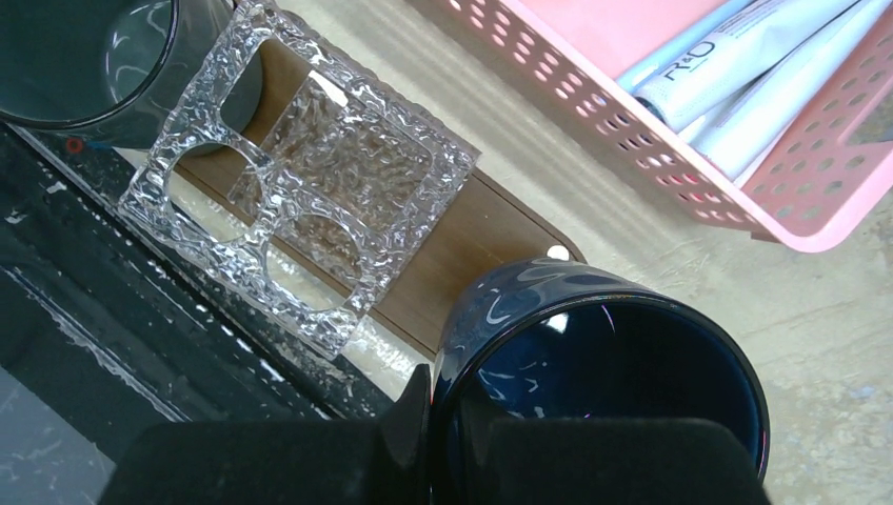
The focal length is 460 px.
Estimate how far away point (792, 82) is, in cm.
23.6
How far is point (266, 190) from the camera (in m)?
0.17
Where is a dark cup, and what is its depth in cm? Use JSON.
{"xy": [100, 60], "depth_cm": 22.5}
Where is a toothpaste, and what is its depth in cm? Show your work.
Pixel: (742, 132)
Edge pixels: (780, 62), (813, 95)
Apparent span = √((813 − 780)² + (95 − 62)²) = 47 px
Physical span ≈ 2.4 cm
Distance = focal length × physical span / apparent span = 460 × 2.4 / 47 = 23.5 cm
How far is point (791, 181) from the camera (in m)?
0.23
